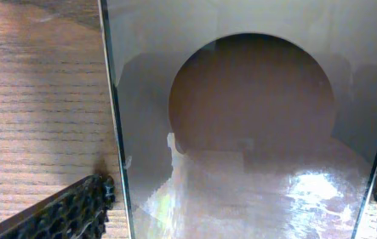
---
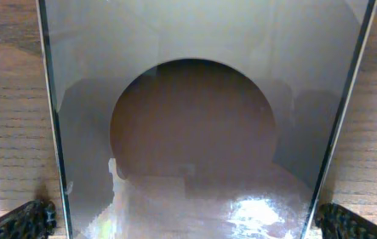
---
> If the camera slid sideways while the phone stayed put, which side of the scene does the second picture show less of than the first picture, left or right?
left
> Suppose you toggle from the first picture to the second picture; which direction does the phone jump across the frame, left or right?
left
